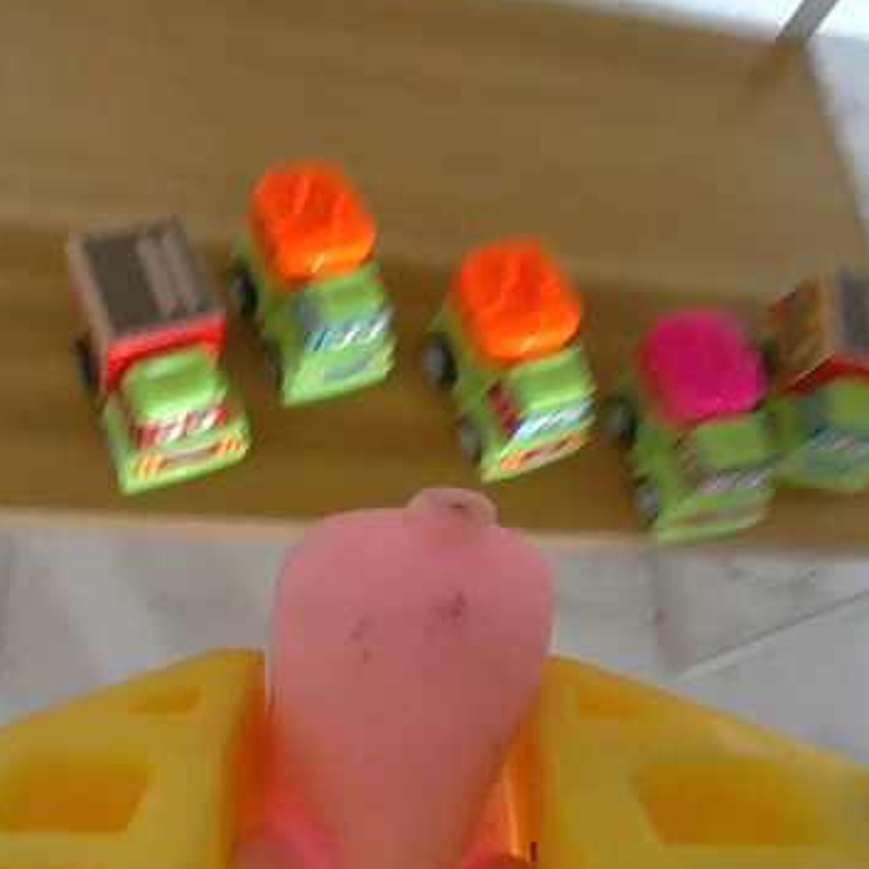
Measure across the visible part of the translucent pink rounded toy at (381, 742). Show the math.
Actual size ≈ 2.1 cm
Opposite edges: (268, 734), (508, 752)
Size in the image = √((508 - 268)² + (752 - 734)²) = 241 px
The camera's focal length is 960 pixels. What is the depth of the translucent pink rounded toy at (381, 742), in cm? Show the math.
Distance from the camera = focal length × actual size / size in the image = 960 × 2.1 / 241 = 8.4 cm
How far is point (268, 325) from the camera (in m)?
0.235
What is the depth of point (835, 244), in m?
0.309
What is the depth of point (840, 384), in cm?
24.3
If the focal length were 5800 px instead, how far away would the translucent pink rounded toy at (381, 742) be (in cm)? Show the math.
Distance from the camera = focal length × actual size / size in the image = 5800 × 2.1 / 241 = 50.5 cm
